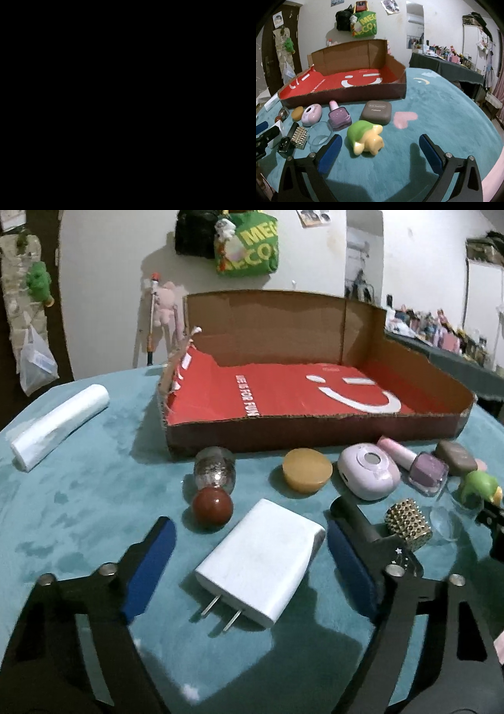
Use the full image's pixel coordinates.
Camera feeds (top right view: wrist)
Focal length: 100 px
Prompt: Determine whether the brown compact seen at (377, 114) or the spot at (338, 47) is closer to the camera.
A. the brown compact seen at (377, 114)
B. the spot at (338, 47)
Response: A. the brown compact seen at (377, 114)

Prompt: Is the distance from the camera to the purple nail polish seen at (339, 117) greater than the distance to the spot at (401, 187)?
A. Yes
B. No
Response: A. Yes

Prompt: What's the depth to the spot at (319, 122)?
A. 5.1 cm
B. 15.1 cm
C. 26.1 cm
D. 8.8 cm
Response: B. 15.1 cm

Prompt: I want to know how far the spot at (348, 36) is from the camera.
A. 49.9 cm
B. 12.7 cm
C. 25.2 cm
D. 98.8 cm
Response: D. 98.8 cm

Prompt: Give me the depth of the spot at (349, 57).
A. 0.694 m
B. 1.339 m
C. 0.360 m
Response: C. 0.360 m

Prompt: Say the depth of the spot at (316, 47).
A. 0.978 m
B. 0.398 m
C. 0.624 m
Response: A. 0.978 m

